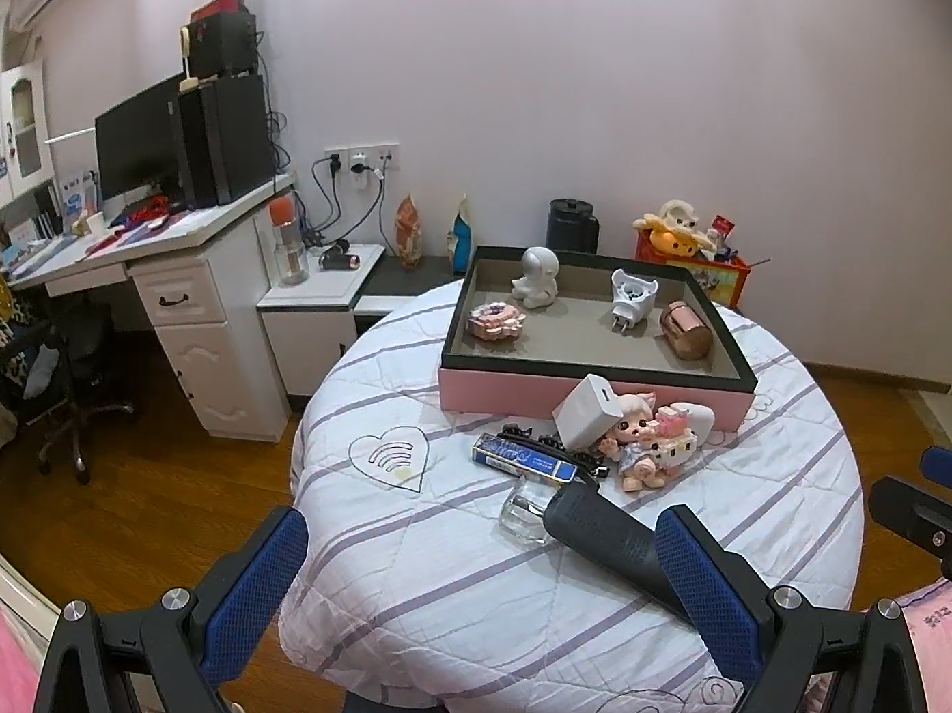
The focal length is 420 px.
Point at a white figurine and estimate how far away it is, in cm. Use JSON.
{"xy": [537, 277], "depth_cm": 47.5}
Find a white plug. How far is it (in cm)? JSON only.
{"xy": [632, 297], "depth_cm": 47.6}
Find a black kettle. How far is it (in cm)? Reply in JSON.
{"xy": [571, 226], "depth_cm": 113.1}
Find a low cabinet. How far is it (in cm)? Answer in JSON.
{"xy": [324, 294], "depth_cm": 110.8}
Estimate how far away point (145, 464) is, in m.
1.16
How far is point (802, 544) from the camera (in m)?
0.25
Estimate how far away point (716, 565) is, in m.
0.08
